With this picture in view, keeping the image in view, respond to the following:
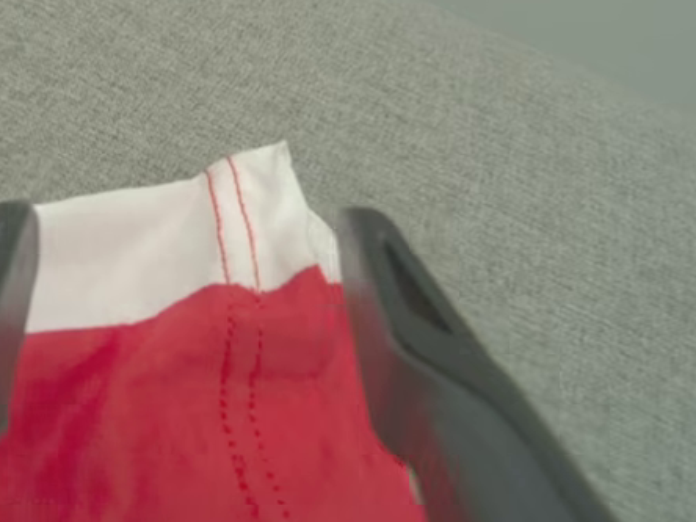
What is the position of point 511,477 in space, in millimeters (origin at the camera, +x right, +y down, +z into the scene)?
(13, 18, 75)

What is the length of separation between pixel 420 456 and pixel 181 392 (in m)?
0.058

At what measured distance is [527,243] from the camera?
0.194m

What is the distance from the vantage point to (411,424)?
87mm

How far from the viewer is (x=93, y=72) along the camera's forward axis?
0.176m

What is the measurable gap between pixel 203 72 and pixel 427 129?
59 millimetres

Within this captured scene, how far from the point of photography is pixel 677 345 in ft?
0.632

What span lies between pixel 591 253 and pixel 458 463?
0.132 m

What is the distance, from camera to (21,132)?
0.160 metres

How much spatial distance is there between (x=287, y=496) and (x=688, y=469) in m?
0.086

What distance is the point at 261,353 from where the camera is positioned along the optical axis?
0.132 meters

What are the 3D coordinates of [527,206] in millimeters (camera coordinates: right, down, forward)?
(42, -14, 201)

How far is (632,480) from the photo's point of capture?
0.557 ft

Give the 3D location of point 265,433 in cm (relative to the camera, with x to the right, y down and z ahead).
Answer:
(-1.4, 2.9, 13.6)

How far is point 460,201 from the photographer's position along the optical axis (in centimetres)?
19.5

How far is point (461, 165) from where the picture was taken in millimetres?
202

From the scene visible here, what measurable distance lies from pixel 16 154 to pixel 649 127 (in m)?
0.174
